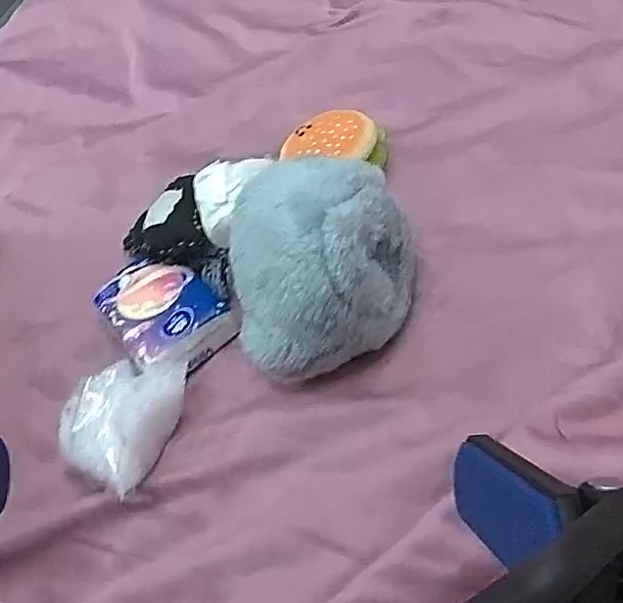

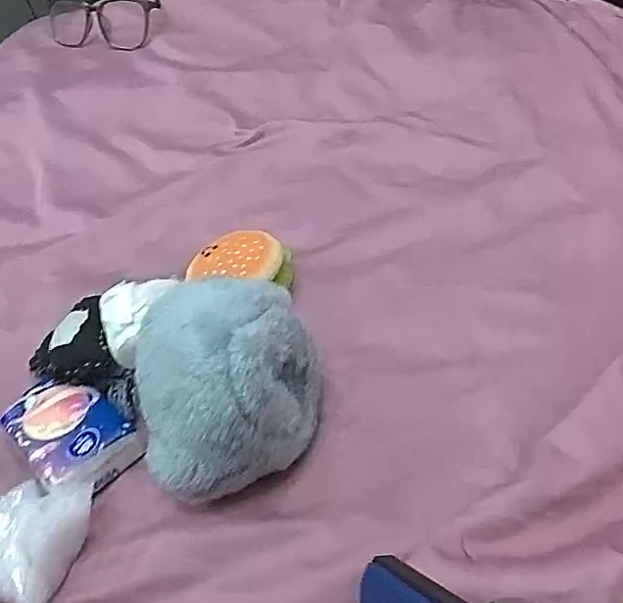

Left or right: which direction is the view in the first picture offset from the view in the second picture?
left
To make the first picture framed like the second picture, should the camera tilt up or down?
up
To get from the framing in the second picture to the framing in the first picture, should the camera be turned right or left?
left
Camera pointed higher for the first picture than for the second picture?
no
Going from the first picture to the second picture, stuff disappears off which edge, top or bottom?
bottom
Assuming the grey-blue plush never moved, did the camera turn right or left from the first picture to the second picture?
right
